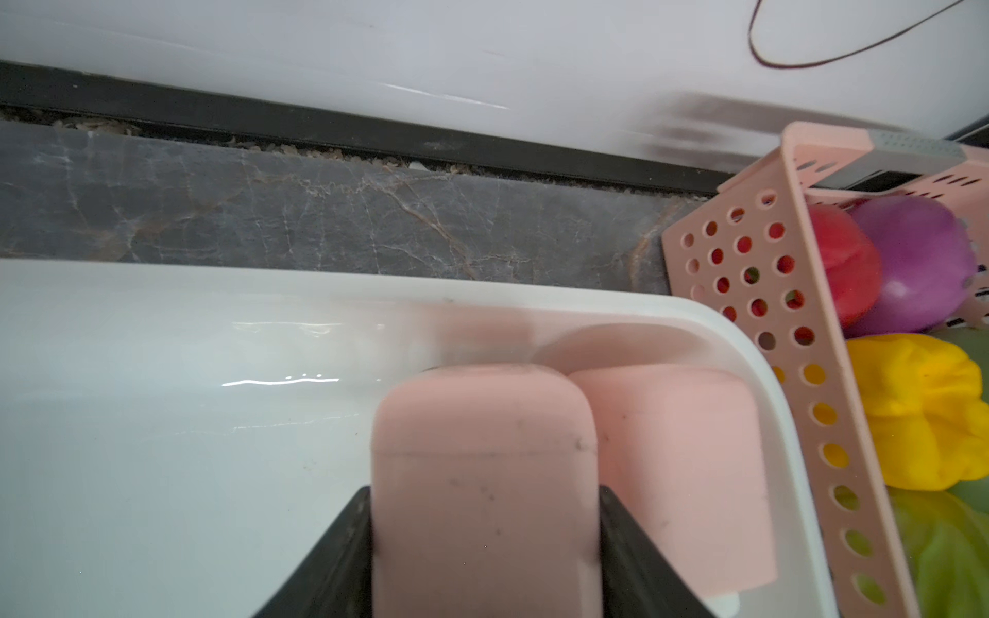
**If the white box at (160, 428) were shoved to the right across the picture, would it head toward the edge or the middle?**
the middle

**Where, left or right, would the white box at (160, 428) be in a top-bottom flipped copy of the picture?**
left

